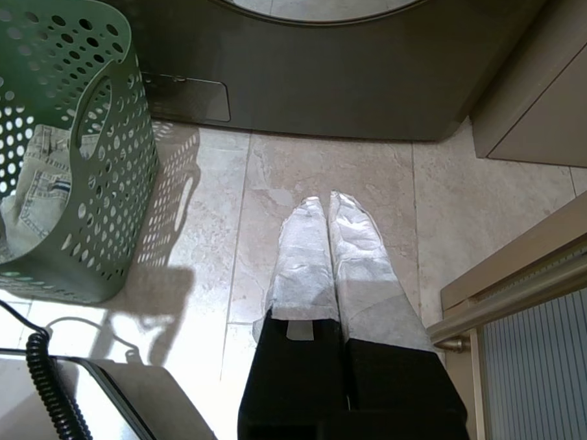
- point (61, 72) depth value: 664 millimeters
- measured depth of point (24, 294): 682 millimeters
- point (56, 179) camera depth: 697 millimeters
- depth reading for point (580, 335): 399 millimeters
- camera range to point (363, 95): 713 millimeters
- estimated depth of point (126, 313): 686 millimeters
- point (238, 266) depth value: 732 millimeters
